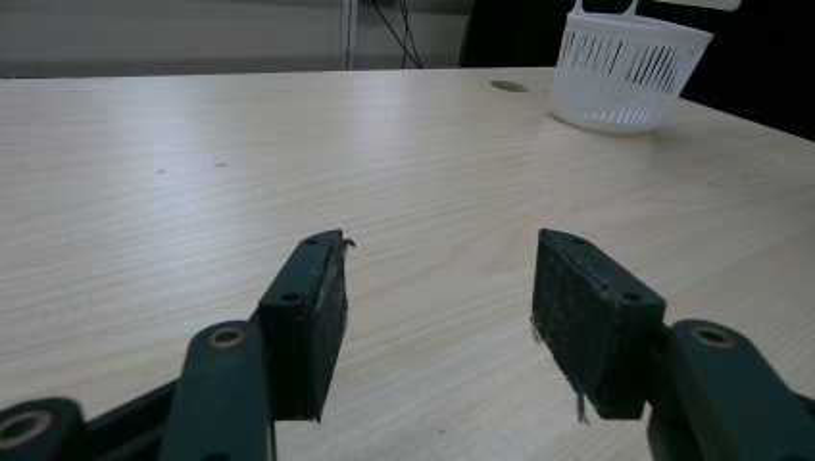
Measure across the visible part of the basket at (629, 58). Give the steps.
Actual size ≈ 12.1 cm
Edges: (562, 43), (677, 95)
Size in the image = sqrt((677 - 562)^2 + (95 - 43)^2) = 126 px
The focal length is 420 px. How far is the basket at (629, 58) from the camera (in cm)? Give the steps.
Distance = focal length * actual size / size in the image = 420 * 12.1 / 126 = 40.3 cm
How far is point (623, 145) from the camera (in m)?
0.403
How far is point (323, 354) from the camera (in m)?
0.078
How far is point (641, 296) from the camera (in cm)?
7.1
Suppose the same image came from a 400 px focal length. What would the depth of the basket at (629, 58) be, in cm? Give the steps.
Distance = focal length * actual size / size in the image = 400 * 12.1 / 126 = 38.4 cm
